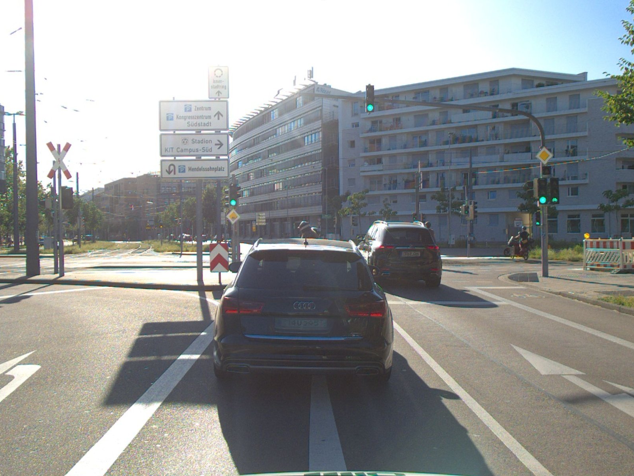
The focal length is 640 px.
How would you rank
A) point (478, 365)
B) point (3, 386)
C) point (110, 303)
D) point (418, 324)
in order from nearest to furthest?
point (3, 386) < point (478, 365) < point (418, 324) < point (110, 303)

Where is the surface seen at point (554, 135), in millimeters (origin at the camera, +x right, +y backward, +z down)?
(29563, -79419, -12179)

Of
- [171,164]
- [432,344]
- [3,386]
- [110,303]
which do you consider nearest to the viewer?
[3,386]

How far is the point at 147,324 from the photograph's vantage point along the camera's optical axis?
35.7ft

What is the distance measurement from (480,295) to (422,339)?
690cm

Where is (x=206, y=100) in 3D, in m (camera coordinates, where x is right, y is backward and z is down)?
(-3.20, -18.47, -3.78)

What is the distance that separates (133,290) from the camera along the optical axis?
17805mm

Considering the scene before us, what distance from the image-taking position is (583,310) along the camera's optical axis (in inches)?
505

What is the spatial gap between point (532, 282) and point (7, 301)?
1415 cm

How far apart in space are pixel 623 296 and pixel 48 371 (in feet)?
38.9

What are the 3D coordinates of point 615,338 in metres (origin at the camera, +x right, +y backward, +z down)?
(4.47, -9.57, 1.44)

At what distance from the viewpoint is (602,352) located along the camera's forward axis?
8.64 m

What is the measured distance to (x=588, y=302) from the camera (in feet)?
46.7

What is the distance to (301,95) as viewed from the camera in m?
20.5

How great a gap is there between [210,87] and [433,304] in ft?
29.9

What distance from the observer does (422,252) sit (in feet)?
55.9

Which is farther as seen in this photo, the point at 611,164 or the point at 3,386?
the point at 611,164

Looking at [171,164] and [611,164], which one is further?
[611,164]

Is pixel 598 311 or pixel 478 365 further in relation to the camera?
pixel 598 311

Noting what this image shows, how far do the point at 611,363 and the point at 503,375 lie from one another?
1647mm

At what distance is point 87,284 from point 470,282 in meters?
11.9

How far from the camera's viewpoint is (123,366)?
7.52 m

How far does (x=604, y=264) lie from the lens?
881 inches
